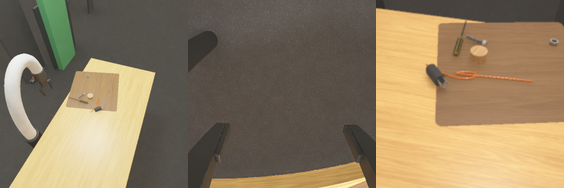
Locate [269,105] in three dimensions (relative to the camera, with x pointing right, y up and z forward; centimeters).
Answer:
(-6.0, -5.7, 99.2)

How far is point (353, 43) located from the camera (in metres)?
0.88

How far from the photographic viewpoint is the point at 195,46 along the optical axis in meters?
0.59

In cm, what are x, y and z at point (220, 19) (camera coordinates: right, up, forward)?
(-26.2, 31.5, 79.7)

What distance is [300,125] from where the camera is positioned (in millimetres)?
1054

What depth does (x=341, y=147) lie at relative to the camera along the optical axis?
3.770 feet

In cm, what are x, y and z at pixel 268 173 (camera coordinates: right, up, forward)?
(-8.0, -49.9, 120.6)

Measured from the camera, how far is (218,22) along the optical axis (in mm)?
803

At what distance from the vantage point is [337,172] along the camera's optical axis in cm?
20.9

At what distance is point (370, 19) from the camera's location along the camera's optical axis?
0.83 meters

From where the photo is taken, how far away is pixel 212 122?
3.343ft

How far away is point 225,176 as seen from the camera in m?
1.20
